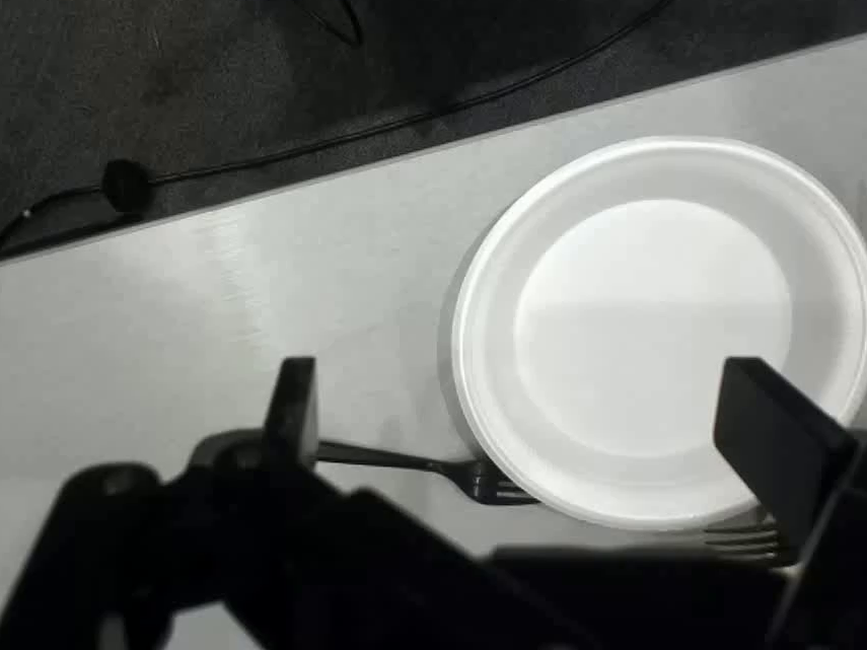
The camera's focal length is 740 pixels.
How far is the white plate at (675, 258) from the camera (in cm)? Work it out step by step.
True size ≈ 22.6 cm
Opposite edges: (500, 466), (825, 189)
Apparent size = √((825 − 500)² + (466 − 189)²) = 427 px
Depth = focal length × true size / apparent size = 740 × 22.6 / 427 = 39.2 cm
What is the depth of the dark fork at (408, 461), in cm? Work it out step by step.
True size ≈ 12.2 cm
Opposite edges: (331, 441), (523, 491)
Apparent size = √((523 − 331)² + (491 − 441)²) = 198 px
Depth = focal length × true size / apparent size = 740 × 12.2 / 198 = 45.6 cm
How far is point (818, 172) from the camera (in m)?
0.40
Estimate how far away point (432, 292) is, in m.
0.43
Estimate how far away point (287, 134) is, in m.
1.21
